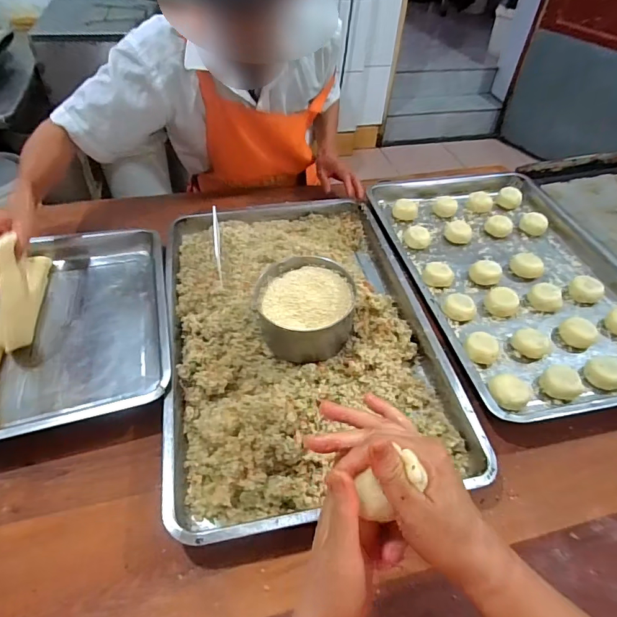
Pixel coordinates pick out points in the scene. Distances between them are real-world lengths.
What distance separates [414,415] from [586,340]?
32.0 cm

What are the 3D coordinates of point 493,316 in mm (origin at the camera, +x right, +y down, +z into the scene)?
(323, 14, 762)

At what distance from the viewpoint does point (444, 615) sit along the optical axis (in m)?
0.455

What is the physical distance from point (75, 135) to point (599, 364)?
927 millimetres

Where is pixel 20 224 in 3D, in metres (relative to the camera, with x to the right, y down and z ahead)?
(-0.394, -0.115, 0.599)

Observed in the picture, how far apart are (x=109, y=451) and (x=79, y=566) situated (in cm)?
13.8

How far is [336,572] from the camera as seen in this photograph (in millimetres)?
293

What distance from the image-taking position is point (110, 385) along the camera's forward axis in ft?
2.036

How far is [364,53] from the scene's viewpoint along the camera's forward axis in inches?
83.92

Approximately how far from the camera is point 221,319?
0.650 meters

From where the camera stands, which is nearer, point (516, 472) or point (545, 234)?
point (516, 472)

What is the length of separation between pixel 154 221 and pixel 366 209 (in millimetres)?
444

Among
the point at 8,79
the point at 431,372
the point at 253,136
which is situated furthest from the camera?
the point at 8,79

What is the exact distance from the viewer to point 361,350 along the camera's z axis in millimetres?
621

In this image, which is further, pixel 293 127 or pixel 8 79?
pixel 8 79

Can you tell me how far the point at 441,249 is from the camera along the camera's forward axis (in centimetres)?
89.5

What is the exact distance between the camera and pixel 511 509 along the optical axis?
542mm

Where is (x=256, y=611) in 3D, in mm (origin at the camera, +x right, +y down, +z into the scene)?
(-54, 317, 458)

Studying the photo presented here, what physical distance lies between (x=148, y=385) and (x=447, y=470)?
0.452 meters

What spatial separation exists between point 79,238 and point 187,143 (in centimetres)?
28.1

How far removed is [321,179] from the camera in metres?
0.941

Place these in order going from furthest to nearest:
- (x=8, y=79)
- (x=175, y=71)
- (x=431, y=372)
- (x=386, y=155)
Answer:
(x=386, y=155) → (x=8, y=79) → (x=175, y=71) → (x=431, y=372)
